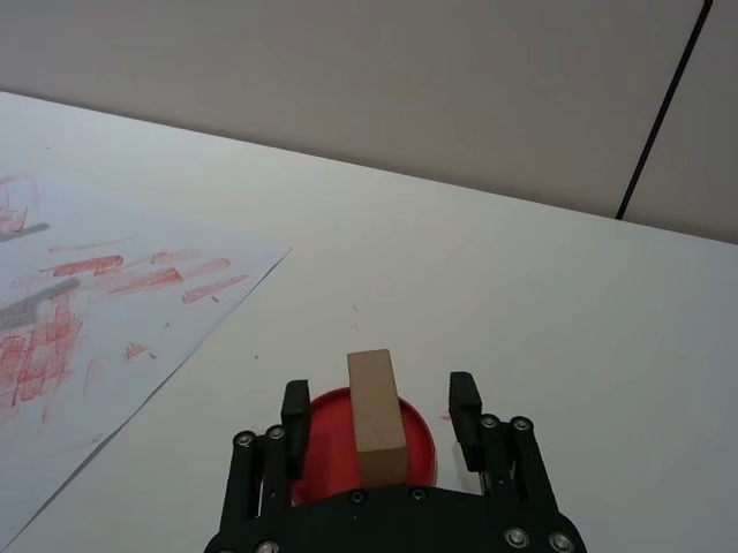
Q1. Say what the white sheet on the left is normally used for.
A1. drawing or writing on

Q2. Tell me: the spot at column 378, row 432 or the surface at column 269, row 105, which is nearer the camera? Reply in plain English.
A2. The spot at column 378, row 432, by the look of it.

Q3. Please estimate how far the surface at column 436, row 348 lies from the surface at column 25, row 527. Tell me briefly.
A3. My estimate is 7.8 in.

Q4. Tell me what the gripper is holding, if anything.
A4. nothing, its jaws are open

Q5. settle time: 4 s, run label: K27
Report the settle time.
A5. 4 s

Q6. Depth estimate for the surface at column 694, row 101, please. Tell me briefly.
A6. Maybe 12.2 in.

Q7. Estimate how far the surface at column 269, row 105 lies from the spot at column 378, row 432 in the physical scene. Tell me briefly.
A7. My estimate is 14.6 in.

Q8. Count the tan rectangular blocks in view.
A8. one

